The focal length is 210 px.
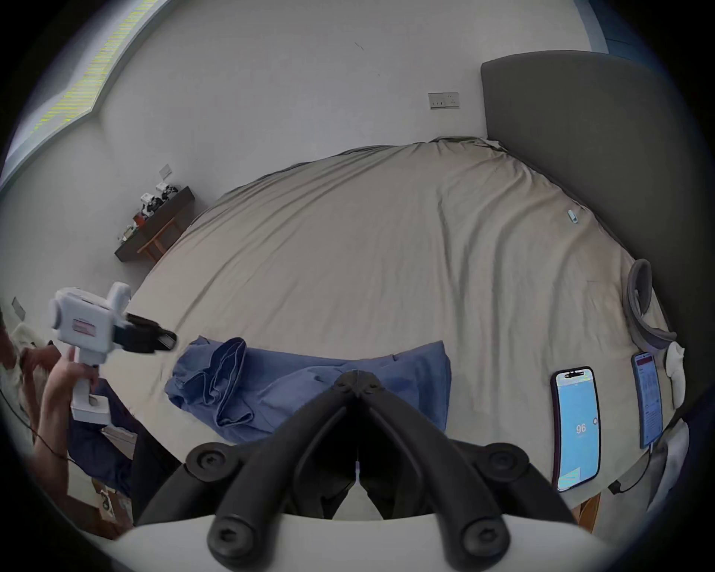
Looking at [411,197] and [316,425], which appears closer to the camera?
[316,425]

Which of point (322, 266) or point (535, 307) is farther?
point (322, 266)

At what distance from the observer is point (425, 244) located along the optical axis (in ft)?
1.322

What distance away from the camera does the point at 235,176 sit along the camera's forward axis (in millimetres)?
1282

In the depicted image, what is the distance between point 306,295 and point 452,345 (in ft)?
0.868

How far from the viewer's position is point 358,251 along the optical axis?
43.8cm

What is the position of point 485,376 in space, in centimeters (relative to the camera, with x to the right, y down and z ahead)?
(15.8, 11.1, 21.6)

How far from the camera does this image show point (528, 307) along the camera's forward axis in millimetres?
254

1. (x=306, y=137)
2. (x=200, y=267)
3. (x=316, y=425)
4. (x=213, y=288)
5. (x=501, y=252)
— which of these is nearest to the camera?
(x=316, y=425)

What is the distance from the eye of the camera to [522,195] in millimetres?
453

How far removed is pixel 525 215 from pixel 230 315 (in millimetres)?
726

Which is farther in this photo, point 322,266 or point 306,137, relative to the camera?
point 306,137

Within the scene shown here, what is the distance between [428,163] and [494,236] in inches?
21.25

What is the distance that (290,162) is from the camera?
121.7cm

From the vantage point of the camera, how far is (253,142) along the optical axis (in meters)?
1.093

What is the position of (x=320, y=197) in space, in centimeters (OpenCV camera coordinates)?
(-13.0, -31.8, 70.4)

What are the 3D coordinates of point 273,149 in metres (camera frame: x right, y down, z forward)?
(-0.558, -0.906, 1.144)

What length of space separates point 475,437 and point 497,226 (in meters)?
0.408

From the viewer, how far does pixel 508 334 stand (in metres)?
0.240

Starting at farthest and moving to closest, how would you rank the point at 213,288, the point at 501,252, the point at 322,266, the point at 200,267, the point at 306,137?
1. the point at 306,137
2. the point at 200,267
3. the point at 213,288
4. the point at 322,266
5. the point at 501,252

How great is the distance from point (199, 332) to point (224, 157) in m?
1.429

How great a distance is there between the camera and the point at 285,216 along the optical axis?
66.3 centimetres

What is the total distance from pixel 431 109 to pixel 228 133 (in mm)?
1313
